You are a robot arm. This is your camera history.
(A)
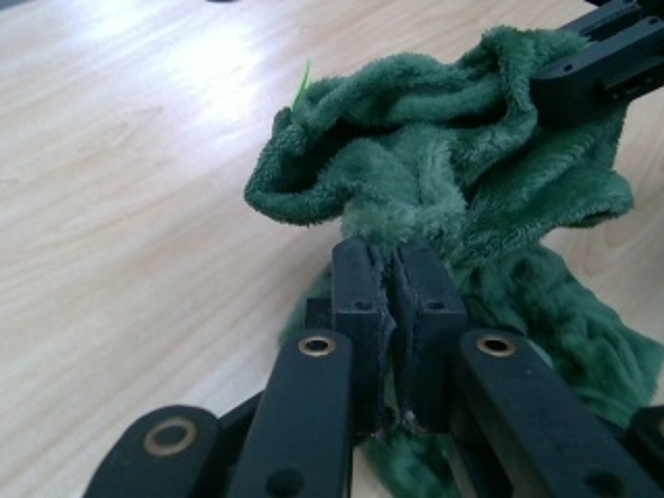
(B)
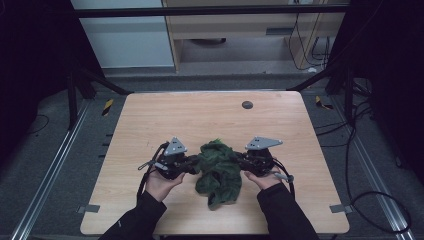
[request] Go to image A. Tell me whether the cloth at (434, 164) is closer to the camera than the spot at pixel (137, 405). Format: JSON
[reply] {"estimate": true}
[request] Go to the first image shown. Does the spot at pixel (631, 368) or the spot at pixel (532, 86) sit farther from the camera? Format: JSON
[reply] {"estimate": "spot at pixel (631, 368)"}
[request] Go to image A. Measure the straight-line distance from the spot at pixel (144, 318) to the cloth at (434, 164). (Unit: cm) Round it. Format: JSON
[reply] {"estimate_cm": 16}
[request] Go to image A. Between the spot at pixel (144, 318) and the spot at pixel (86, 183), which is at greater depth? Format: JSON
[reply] {"estimate": "spot at pixel (86, 183)"}
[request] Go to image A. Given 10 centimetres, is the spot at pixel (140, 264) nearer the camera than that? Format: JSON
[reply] {"estimate": false}
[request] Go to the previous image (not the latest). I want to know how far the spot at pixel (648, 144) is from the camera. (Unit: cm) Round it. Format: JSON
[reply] {"estimate_cm": 32}
